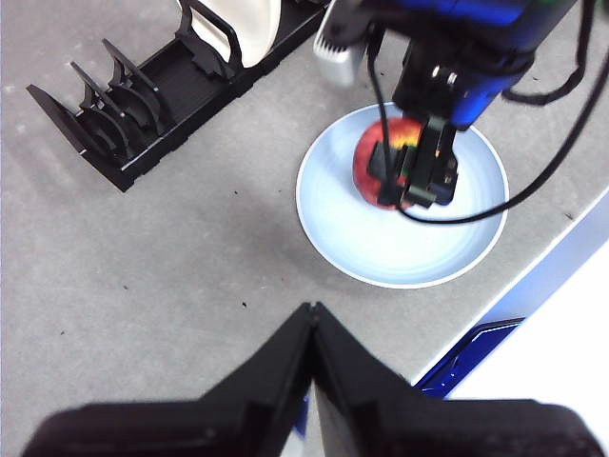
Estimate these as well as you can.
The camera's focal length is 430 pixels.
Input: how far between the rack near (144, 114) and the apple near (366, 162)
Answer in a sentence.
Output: The straight-line distance between the rack near (144, 114) and the apple near (366, 162) is 268 mm.
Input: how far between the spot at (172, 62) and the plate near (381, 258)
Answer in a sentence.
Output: The straight-line distance between the spot at (172, 62) and the plate near (381, 258) is 352 mm.
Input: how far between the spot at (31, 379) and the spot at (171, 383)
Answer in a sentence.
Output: The straight-line distance between the spot at (31, 379) and the spot at (171, 383) is 139 mm.
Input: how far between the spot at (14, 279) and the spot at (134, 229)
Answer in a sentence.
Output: The straight-line distance between the spot at (14, 279) and the spot at (134, 229) is 133 mm.
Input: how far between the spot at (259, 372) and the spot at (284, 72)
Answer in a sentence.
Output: The straight-line distance between the spot at (259, 372) and the spot at (284, 72) is 477 mm.
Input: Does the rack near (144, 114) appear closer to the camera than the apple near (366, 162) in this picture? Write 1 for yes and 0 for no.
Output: 0
